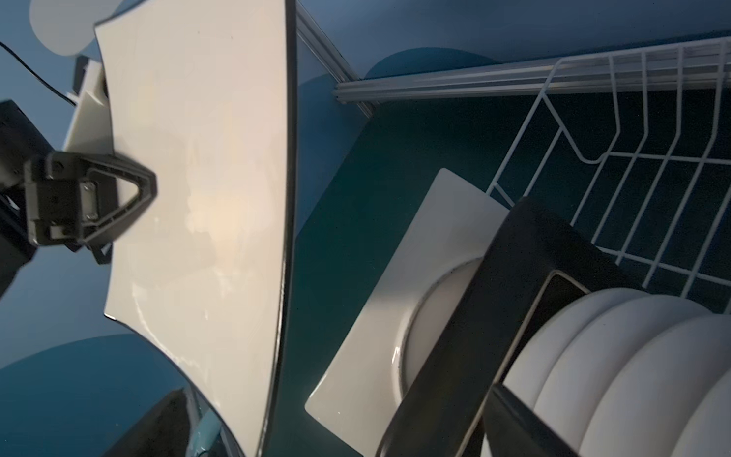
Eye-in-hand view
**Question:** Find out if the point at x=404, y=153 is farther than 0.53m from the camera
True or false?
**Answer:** true

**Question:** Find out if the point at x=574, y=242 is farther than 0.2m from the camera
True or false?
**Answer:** true

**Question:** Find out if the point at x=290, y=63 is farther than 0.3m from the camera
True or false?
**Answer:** false

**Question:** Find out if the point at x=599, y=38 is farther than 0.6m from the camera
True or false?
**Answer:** false

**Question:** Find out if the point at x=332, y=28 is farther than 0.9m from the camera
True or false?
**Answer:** false

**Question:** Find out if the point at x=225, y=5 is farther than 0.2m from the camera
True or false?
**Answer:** false

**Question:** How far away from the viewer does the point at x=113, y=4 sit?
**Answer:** 0.510m

